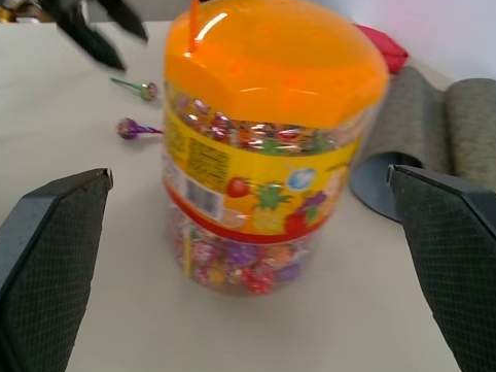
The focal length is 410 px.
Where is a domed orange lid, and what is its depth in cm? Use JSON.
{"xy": [277, 58], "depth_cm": 22.6}
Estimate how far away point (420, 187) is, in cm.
8.8
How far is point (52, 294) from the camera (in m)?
0.07
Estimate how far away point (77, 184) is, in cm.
8.5
